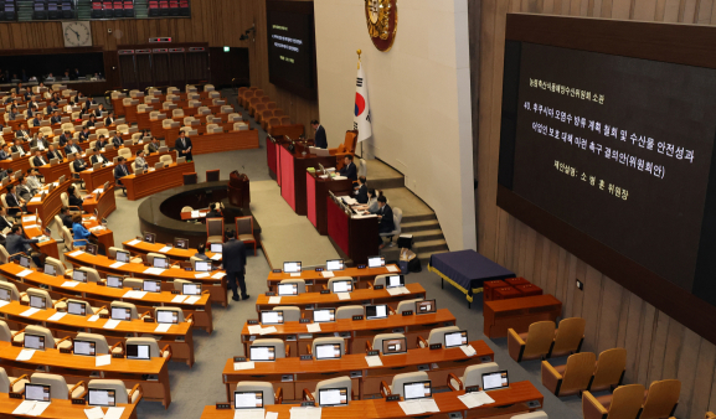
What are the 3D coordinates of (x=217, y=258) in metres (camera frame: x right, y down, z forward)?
(-2.72, 0.95, 12.79)

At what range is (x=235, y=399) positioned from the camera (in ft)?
24.8

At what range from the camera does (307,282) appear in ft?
39.4

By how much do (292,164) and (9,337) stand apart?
8.11 meters

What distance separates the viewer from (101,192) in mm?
16479

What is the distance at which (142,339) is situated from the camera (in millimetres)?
9006

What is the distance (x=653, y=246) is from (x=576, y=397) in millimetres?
2437

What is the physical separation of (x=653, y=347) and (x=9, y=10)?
30.9 metres

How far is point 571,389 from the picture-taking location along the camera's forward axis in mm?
9001

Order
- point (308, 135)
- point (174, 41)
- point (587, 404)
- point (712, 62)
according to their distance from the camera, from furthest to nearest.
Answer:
point (174, 41), point (308, 135), point (587, 404), point (712, 62)

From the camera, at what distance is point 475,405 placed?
7.68 metres

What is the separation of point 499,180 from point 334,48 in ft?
31.4

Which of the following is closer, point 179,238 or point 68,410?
point 68,410

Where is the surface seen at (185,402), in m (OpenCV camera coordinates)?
(-2.38, 2.66, 9.08)

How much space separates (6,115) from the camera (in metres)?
23.8

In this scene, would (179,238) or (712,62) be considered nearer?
(712,62)

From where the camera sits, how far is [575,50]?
9.18 m

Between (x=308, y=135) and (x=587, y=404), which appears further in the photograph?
(x=308, y=135)

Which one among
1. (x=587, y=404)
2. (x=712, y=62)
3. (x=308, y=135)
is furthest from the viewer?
(x=308, y=135)

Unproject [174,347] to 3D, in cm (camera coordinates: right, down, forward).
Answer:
(-278, 210, 998)

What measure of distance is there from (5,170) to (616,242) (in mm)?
15737

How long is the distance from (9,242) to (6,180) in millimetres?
4725

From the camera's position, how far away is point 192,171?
64.7 ft
